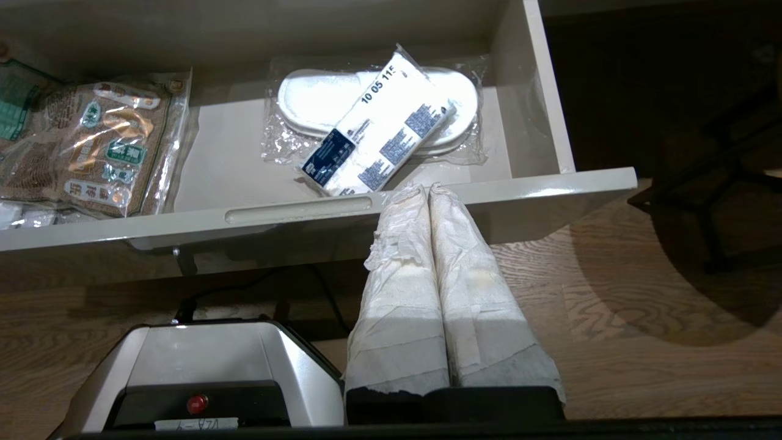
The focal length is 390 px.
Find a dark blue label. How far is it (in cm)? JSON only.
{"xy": [335, 148], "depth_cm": 47.5}
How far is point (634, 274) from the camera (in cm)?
84.3
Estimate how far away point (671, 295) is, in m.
0.842
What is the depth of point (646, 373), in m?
0.813
